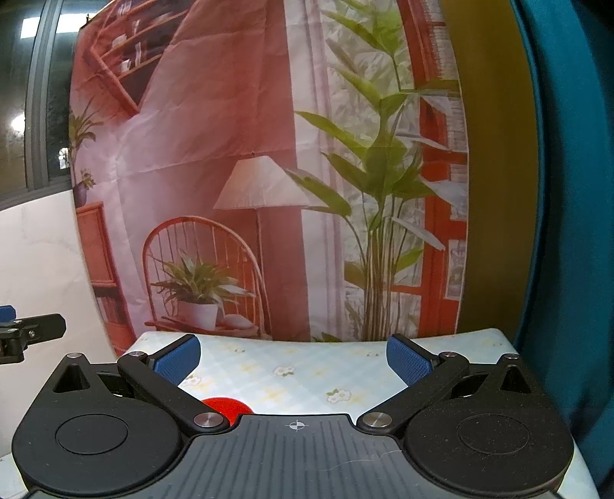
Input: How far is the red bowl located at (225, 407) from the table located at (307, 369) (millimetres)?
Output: approx. 230 millimetres
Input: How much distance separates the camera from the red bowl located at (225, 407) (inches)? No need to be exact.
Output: approx. 16 inches
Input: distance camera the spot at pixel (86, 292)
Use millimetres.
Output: approx. 1022 millimetres
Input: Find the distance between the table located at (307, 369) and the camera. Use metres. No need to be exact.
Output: approx. 0.58 metres
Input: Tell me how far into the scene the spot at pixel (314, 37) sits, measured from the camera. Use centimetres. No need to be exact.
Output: approx. 51 centimetres
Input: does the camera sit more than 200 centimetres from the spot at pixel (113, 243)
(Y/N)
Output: N
